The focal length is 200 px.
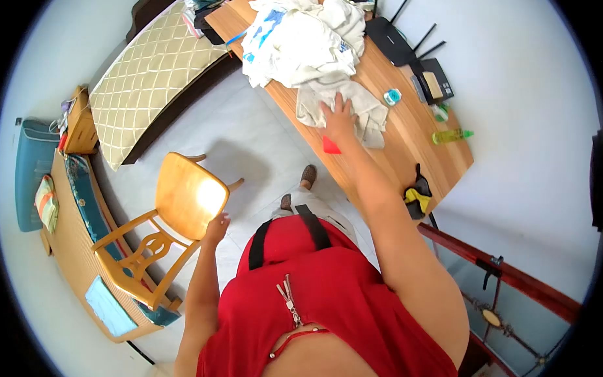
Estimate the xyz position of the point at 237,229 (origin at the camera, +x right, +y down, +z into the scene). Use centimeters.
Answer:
(-46.9, 30.1, 140.5)

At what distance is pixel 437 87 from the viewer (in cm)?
53.8

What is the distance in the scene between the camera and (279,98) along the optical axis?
0.595 m

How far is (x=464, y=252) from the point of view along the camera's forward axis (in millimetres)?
680

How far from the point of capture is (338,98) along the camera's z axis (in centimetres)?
55.8

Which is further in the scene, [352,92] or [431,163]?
[431,163]

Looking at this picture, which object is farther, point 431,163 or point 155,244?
point 155,244

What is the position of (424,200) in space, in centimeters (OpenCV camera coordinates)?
(45.9, 4.9, 64.6)

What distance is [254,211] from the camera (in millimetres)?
1433

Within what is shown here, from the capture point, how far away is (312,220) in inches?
16.86

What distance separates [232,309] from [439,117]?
2.816 feet

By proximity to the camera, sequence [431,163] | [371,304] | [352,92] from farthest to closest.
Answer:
1. [431,163]
2. [352,92]
3. [371,304]

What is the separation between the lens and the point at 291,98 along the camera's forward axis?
59.7 cm

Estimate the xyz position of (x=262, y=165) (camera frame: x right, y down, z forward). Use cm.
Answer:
(-26.2, -15.5, 134.0)

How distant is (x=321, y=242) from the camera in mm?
371

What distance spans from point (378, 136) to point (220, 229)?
1.936ft

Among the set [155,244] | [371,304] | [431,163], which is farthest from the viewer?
[155,244]

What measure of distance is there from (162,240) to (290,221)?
827mm

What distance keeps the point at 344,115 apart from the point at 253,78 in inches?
12.56

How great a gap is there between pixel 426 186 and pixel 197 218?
1.081 m

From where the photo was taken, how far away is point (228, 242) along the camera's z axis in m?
1.371

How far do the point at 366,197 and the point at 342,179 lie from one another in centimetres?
24.9
